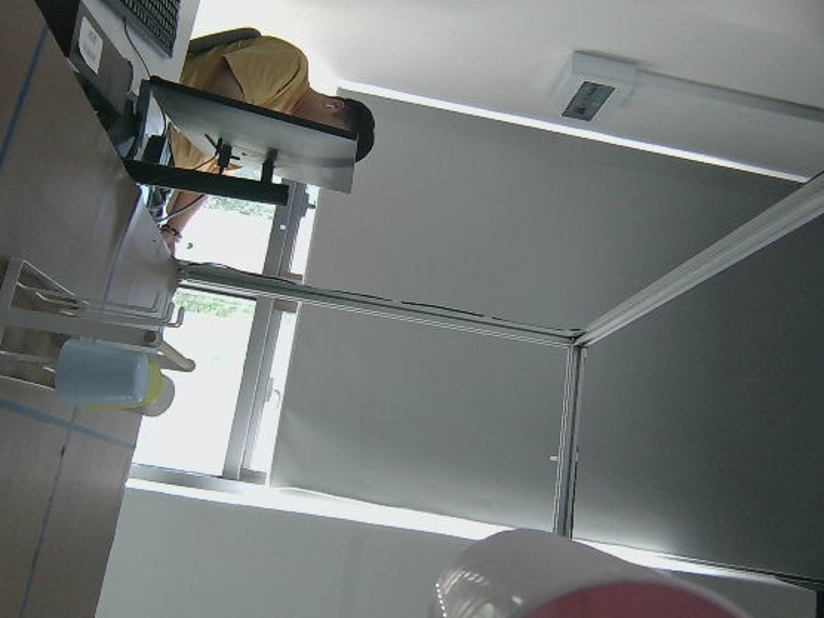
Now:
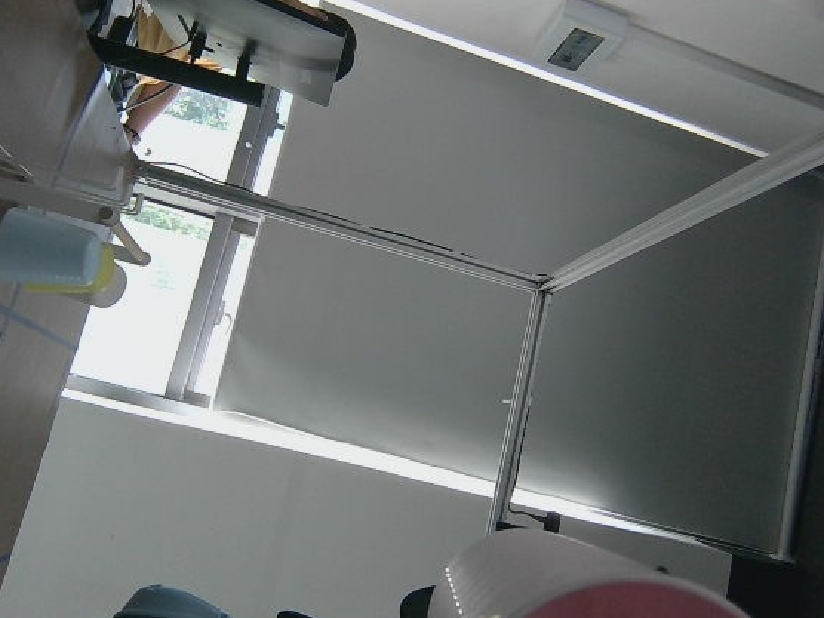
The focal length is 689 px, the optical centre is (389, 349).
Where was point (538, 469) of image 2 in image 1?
[599, 518]
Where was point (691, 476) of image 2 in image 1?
[761, 512]
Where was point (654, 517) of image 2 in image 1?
[725, 558]
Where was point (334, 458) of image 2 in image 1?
[391, 525]
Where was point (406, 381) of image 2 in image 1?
[456, 441]
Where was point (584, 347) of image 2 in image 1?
[633, 390]
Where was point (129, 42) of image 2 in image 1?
[163, 159]
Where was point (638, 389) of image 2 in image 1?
[693, 427]
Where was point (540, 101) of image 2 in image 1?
[559, 154]
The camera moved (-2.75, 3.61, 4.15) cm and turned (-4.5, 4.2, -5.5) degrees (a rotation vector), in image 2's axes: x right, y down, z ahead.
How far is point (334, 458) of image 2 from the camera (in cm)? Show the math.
In image 1: (391, 525)
Lens distortion: small
Without the rotation = (391, 525) rotated by (4.5, -4.2, 5.5) degrees = (327, 466)
Shift in y = 466 − 458 = 8 px, too small to triangulate
Estimated depth ≈ 255.2 cm
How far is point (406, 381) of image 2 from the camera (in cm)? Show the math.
In image 1: (456, 441)
Lens distortion: small
Without the rotation = (456, 441) rotated by (4.5, -4.2, 5.5) degrees = (399, 390)
Shift in y = 390 − 381 = 9 px, too small to triangulate
Estimated depth ≈ 268.4 cm
